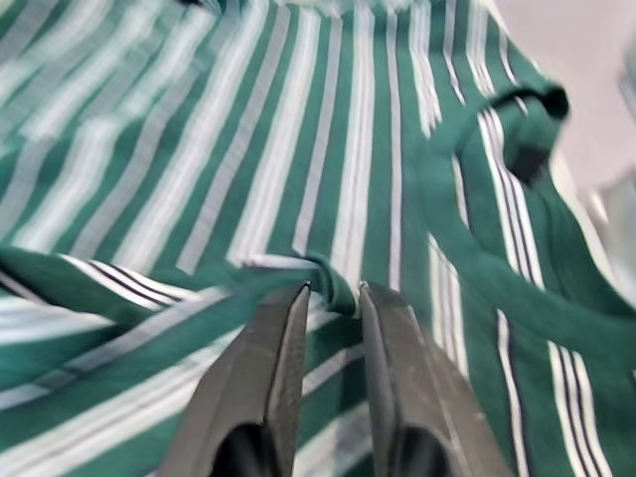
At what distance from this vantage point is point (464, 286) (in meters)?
0.119

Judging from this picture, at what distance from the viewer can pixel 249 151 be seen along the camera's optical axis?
0.150m

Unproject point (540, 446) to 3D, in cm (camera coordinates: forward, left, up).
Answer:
(9.5, -6.8, -5.9)

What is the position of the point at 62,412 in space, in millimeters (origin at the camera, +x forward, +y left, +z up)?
(103, 91, -53)

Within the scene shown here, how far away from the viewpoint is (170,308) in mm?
114

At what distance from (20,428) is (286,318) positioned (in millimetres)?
109

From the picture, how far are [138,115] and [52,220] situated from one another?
7.2cm

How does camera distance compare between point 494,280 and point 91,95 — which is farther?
point 91,95

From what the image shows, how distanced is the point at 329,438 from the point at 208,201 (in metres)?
0.108

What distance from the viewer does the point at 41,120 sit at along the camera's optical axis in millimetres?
159

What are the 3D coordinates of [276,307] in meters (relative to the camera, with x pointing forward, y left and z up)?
(0.076, 0.012, -0.012)

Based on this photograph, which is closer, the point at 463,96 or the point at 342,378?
the point at 342,378

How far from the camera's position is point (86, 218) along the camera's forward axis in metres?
0.134

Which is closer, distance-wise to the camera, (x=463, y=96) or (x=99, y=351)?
(x=99, y=351)

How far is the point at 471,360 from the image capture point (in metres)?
0.107

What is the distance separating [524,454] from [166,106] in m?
0.223

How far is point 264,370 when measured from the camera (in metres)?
0.061

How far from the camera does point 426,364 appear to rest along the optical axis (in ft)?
0.202

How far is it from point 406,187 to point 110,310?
139mm

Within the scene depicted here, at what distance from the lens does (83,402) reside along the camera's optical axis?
10.5 centimetres

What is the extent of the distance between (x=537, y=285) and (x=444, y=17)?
193 mm
